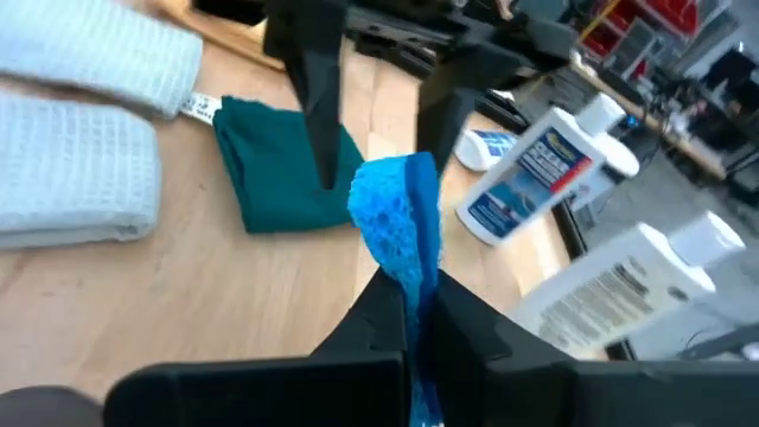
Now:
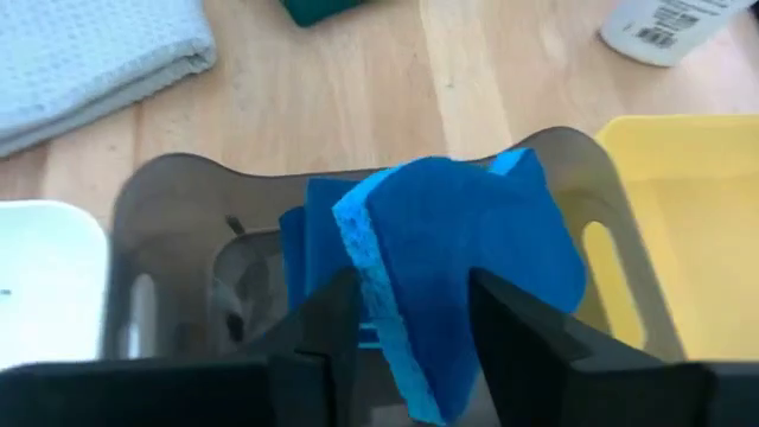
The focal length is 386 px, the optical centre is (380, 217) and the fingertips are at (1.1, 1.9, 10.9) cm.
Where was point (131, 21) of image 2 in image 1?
[80, 177]
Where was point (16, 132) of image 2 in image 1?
out of view
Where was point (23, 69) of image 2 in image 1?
out of view
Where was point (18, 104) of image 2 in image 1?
out of view
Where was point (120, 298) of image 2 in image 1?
out of view
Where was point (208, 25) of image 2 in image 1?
[158, 205]
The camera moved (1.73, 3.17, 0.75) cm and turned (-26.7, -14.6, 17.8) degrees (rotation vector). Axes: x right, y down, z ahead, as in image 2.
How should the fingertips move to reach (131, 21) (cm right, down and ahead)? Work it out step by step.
Match in image 1: (80, 177)
Lens distortion: small
Without the rotation = (80, 177) rotated by (26.7, 14.6, -17.8) degrees = (168, 78)
Parallax in y = 78 − 21 = 57 px
Pixels from centre = 78 − 217 = -139 px
Depth = (focal length × move down − pixels from centre × move ahead) ÷ parallax = (386 × 3.17 − (-139) × 0.75) ÷ 57 = (1223.62 − (-104.25)) ÷ 57 = 1327.87 ÷ 57 = 23.3 cm
Right of the camera ≈ -15.3 cm
Down from the camera ≈ -12.0 cm
Offset = (right, down, depth) − fingertips = (-15.3, -12.0, 23.3) − (1.1, 1.9, 10.9) = (-16.4, -13.9, 12.4) cm
If I closed now, would that point be between the fingertips? no
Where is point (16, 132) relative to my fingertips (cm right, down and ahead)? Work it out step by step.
Match in image 1: out of view, so can't triangulate
Depth by eye ≈ 20.5 cm
Right of the camera ≈ -19.6 cm
Down from the camera ≈ -4.6 cm
Offset = (right, down, depth) − fingertips = (-19.6, -4.6, 20.5) − (1.1, 1.9, 10.9) = (-20.7, -6.5, 9.6) cm
If I closed now, would that point be between the fingertips? no
